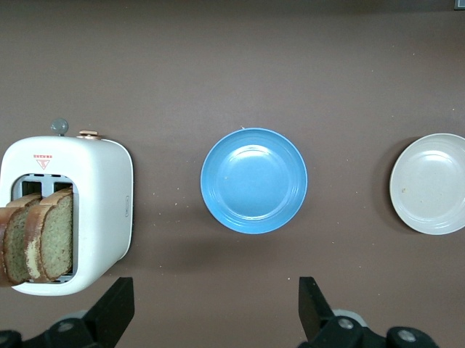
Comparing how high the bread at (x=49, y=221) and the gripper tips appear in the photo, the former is higher.
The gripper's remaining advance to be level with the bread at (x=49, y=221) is 16.8 centimetres.
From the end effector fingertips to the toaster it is 32.9 centimetres.
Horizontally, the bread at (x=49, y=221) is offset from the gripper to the left.
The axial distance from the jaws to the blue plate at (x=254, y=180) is 38.1 centimetres.
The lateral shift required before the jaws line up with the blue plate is 4.7 centimetres to the right.
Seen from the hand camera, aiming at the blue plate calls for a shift up.
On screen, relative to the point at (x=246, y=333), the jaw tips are higher.
